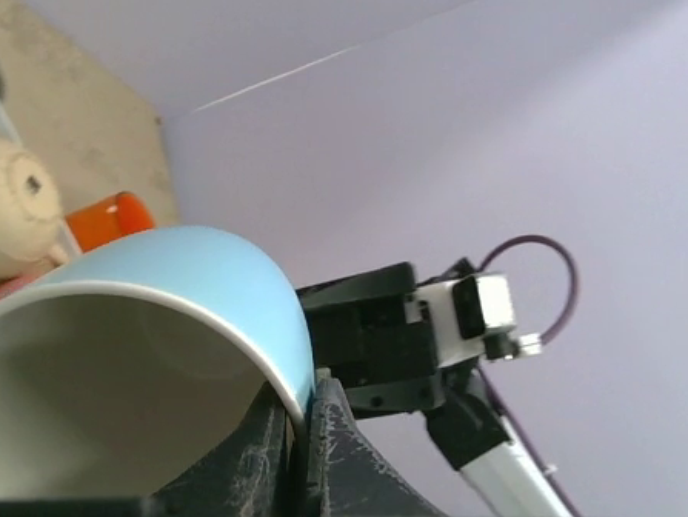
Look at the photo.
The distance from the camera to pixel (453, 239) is 0.929m.
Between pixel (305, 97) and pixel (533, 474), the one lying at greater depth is pixel (305, 97).
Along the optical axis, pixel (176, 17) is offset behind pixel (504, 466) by 0.344m.
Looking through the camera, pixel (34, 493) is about 0.138m away.
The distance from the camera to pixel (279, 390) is 0.116m.
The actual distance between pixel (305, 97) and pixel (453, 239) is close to 0.353m.
